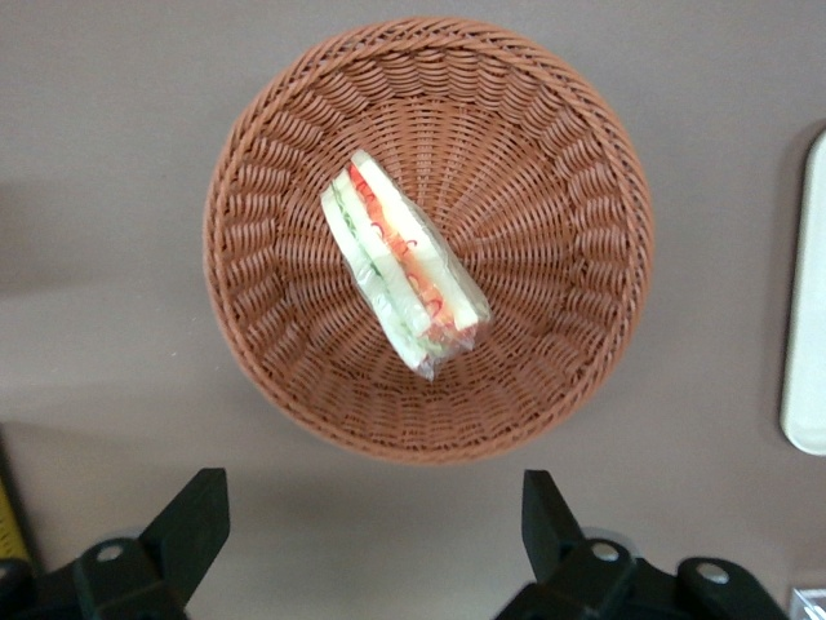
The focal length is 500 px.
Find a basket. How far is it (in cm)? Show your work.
Position in the image: (485, 128)
Opposite edges: (205, 240), (652, 240)
Apparent size = 652 - 205 = 447 px
Real size: about 28.5 cm
Distance from the camera = focal length * real size / apparent size = 500 * 28.5 / 447 = 31.9 cm
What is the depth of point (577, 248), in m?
0.358
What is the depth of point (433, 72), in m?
0.311
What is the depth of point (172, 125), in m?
0.356
